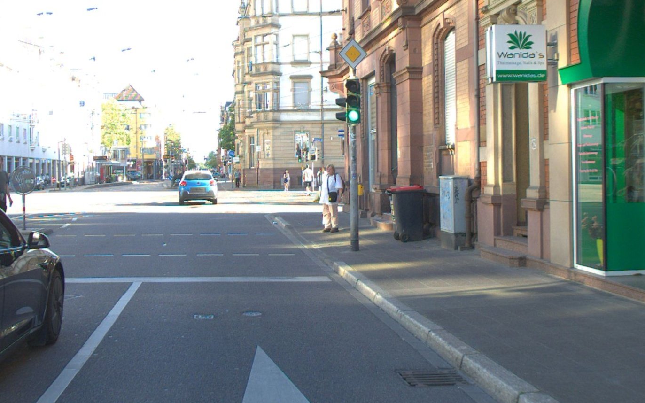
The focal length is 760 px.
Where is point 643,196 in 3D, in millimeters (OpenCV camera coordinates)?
(3910, -69, 9406)

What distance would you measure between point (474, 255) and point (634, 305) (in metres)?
4.77

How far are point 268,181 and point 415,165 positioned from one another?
4867cm

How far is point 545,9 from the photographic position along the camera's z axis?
1080 cm

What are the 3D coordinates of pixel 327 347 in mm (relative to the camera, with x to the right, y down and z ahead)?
(43, 1258, 6896)

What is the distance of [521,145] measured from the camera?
1254 cm

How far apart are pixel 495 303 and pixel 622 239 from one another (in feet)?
6.00

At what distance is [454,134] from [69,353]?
1056cm

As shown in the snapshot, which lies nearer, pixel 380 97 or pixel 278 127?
pixel 380 97

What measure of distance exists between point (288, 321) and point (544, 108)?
203 inches

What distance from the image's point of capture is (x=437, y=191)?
15727 mm

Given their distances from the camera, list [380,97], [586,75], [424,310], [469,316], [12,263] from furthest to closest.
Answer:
[380,97] → [586,75] → [424,310] → [469,316] → [12,263]

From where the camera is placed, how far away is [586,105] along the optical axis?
9.81 meters

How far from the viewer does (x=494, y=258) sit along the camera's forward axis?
12033 millimetres

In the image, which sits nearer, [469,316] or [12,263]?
[12,263]

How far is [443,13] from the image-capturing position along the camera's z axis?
15.3 metres

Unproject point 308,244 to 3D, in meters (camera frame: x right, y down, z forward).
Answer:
(-0.31, 0.90, 16.61)

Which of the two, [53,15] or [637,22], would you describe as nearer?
[637,22]

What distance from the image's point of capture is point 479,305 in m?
8.48

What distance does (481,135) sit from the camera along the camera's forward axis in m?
13.4

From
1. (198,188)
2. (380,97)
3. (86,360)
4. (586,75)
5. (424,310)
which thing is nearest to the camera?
(86,360)

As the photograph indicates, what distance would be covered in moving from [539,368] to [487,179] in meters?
7.63

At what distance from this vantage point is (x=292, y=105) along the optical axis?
2548 inches
